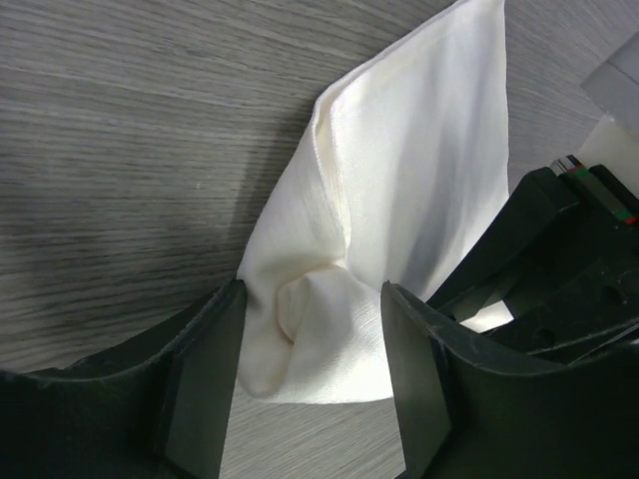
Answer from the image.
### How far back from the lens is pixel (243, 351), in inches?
6.0 in

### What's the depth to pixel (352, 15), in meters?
0.161 m

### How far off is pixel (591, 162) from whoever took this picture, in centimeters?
16.1 cm

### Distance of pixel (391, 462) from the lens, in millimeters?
269 mm

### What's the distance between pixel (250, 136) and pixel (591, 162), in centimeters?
13.9 cm

